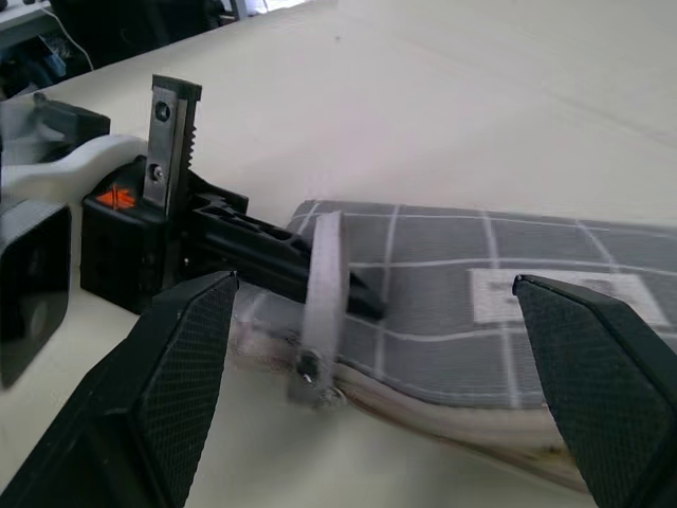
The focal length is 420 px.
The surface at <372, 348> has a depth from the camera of 13.8 centimetres.
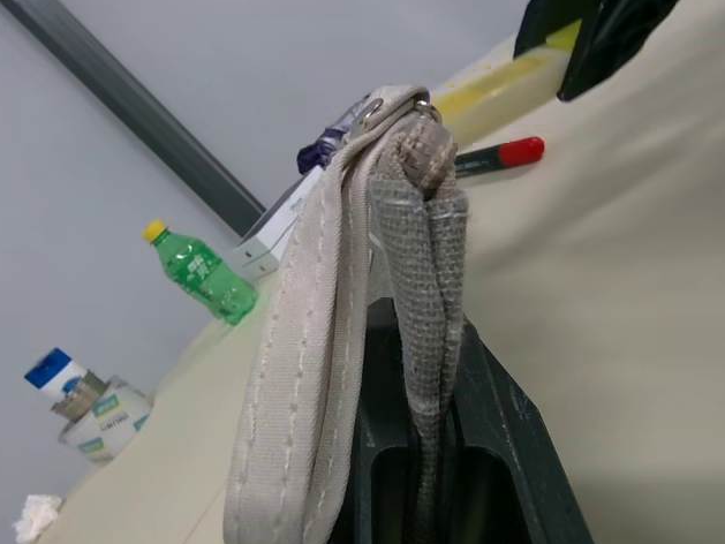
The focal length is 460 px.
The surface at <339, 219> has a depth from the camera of 6.4 centimetres.
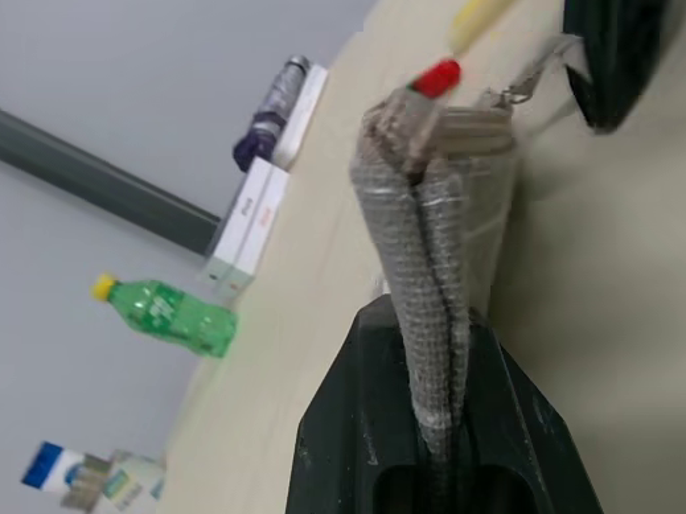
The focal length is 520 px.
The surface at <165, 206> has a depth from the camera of 98.8 centimetres.
